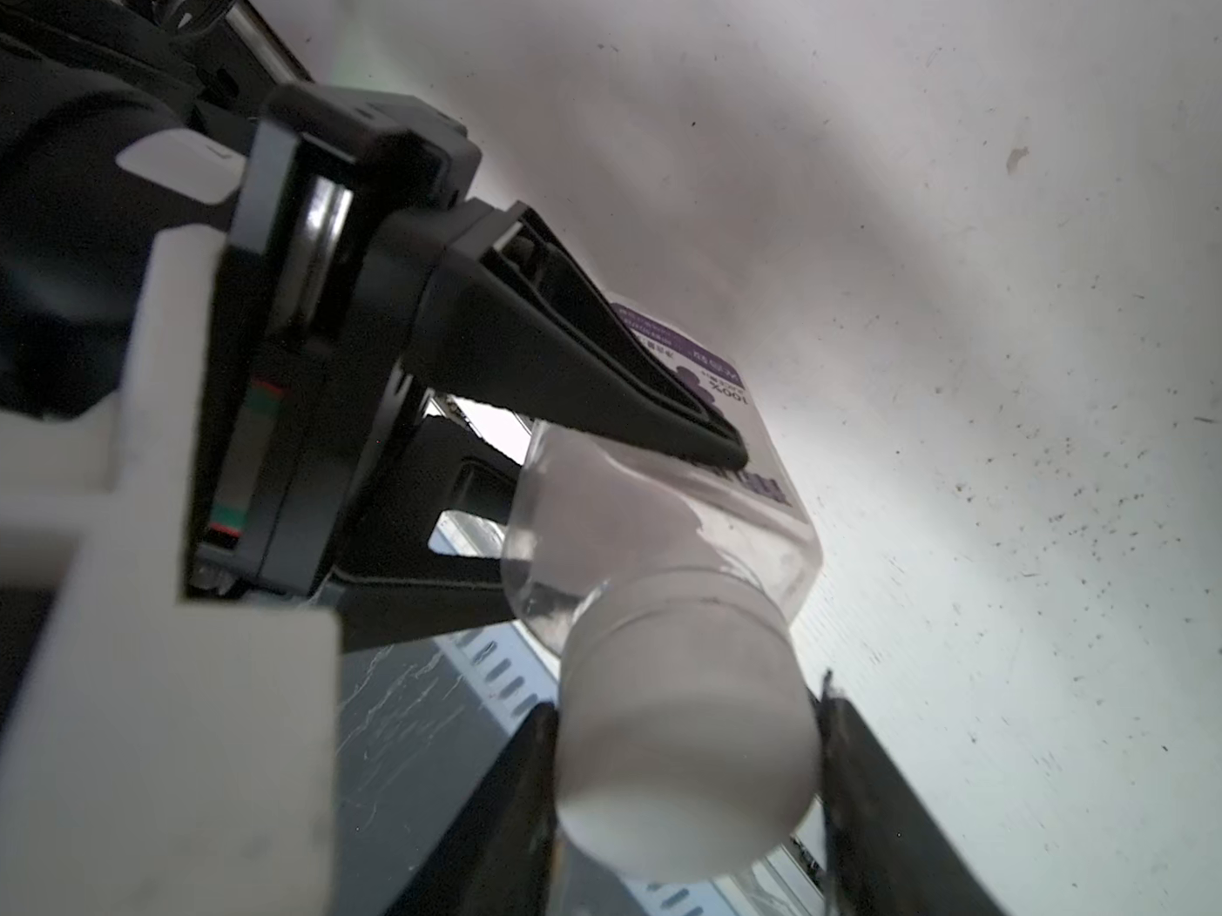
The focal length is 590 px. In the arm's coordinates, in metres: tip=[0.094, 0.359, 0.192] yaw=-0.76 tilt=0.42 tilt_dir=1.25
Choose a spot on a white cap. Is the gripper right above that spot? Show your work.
White cap: pixel (689, 735)
Going straight down, the gripper lands at: (697, 730)
Error right in the image ≈ 0.001 m
Error up in the image ≈ 0.008 m
Image right, in the arm's axes = (cos(yaw), sin(yaw)) = (cos(-0.76), sin(-0.76)) = (0.725, -0.689)
Image up, in the arm's axes = (-sin(yaw), cos(yaw)) = (0.689, 0.725)
Move = error right * image right + error up * image up = 0.001 * (0.725, -0.689) + 0.008 * (0.689, 0.725) = (0.006, 0.005) m
Target = tip + move = (0.094, 0.359) + (0.006, 0.005) = (0.100, 0.364) m
Distance to move = sqrt(0.006^2 + 0.005^2) = 0.008 m
Lined up (within 0.02 m)? 0.008 < 0.02, so yes
